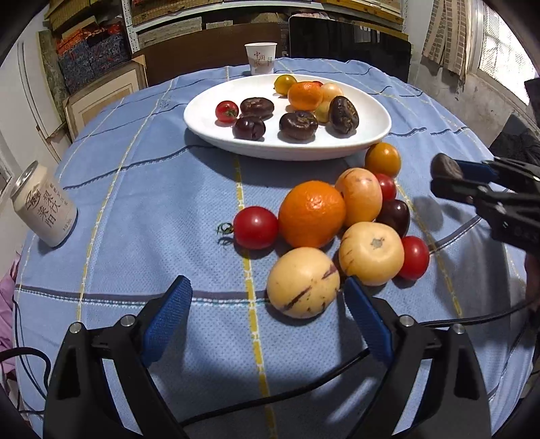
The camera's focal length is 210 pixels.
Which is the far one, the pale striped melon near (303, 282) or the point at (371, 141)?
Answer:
The point at (371, 141).
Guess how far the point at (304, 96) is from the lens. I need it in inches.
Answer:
8.8 in.
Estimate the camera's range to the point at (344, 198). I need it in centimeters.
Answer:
13.0 cm.
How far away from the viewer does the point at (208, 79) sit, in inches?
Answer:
15.8 in.
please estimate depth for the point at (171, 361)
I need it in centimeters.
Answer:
9.8 cm.
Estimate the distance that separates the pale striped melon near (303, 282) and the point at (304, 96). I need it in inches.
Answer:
9.0 in.
